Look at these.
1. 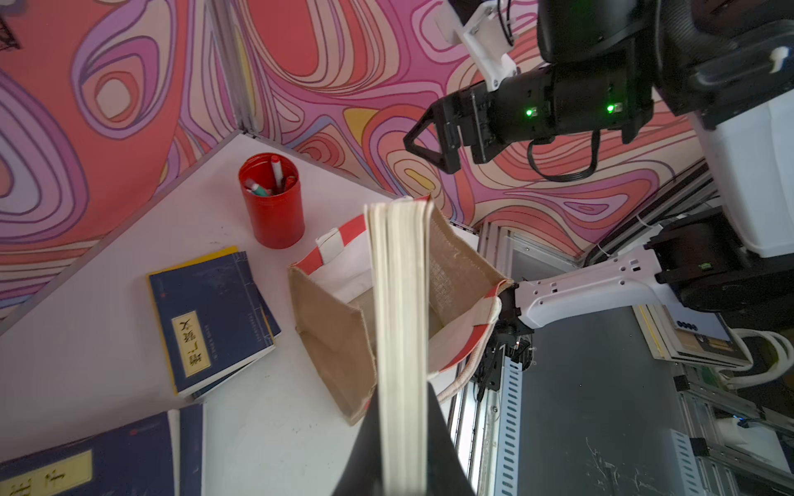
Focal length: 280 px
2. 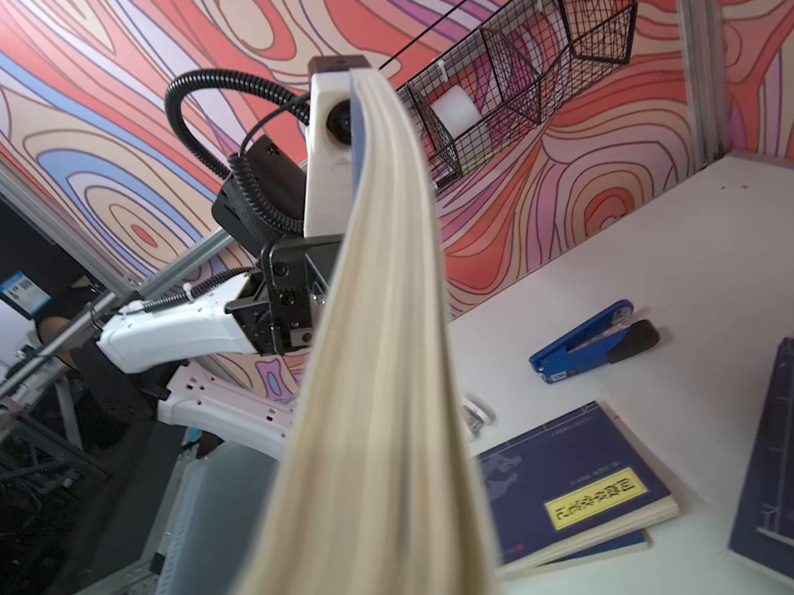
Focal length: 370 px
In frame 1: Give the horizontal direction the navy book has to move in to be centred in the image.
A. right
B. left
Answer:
A.
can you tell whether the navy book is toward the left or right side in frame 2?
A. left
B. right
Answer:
B.
